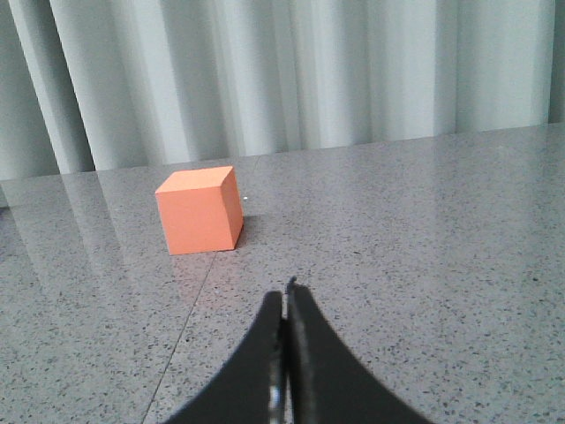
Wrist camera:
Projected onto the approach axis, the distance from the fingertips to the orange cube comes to twenty-six centimetres.
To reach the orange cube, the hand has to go left.
